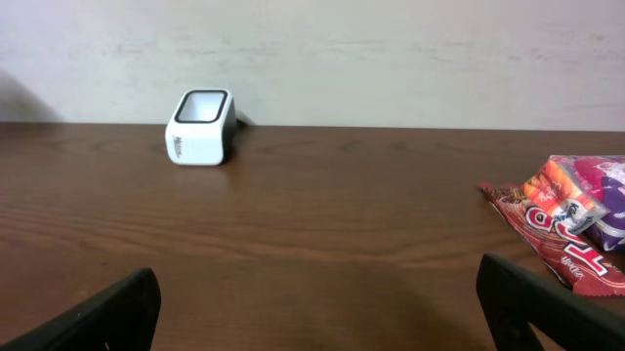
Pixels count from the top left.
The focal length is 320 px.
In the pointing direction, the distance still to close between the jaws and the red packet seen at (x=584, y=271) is 14.6 cm.
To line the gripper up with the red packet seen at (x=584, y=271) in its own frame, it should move 24.1 cm to the right and 12.2 cm down.
